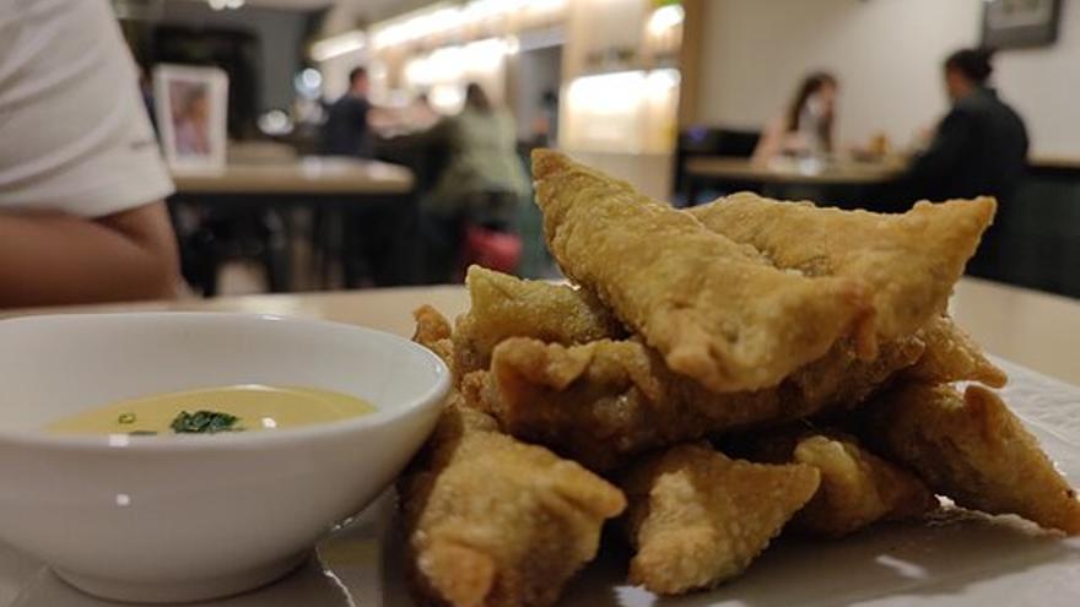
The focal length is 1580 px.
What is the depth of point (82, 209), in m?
0.49
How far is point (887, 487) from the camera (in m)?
0.33
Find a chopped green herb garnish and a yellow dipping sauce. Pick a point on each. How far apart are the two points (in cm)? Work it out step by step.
Chopped green herb garnish: pixel (204, 422), depth ~ 32.6 cm
Yellow dipping sauce: pixel (220, 401), depth ~ 33.8 cm
Difference across the image ~ 0.4 cm
Depth difference = 33.8 - 32.6 = 1.2 cm
Total distance = sqrt(difference across the image**2 + depth difference**2) = sqrt(0.4**2 + 1.2**2) = 1.3 cm
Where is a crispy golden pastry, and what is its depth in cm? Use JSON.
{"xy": [653, 396], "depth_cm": 31.6}
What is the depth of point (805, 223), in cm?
33.4
